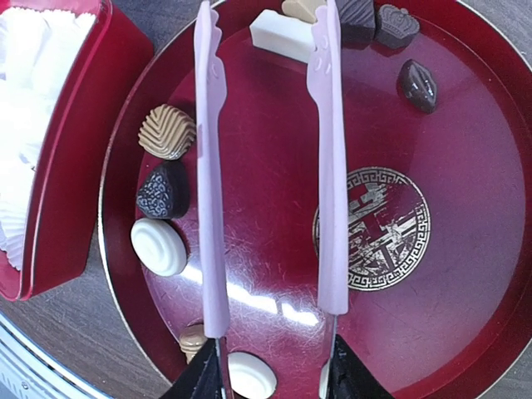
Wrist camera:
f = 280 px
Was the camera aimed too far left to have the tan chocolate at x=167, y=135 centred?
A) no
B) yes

A

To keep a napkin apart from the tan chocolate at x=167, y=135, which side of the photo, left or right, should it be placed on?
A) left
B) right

B

